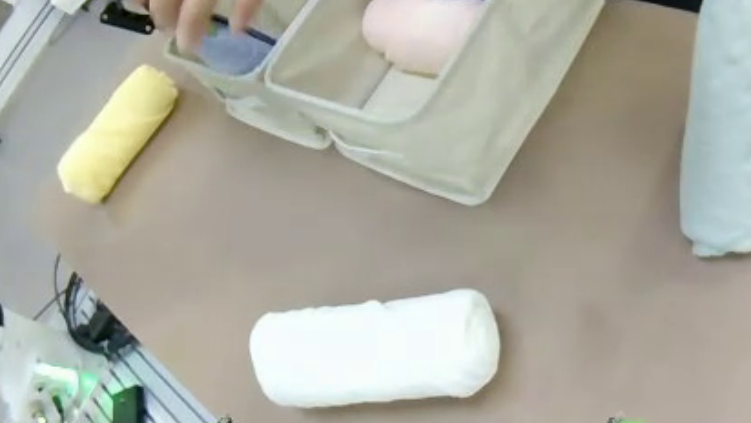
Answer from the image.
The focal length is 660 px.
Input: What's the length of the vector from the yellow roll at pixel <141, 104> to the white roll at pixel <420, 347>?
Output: 25.0 in
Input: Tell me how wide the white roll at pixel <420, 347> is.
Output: 3.2 in
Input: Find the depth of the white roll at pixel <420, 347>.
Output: 20.1 in
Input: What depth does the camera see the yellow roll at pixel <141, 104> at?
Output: 35.5 in
